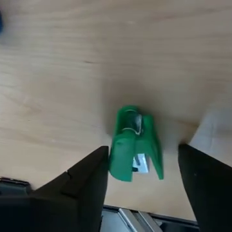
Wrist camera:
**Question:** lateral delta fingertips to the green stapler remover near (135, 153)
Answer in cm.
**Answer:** 0.5 left

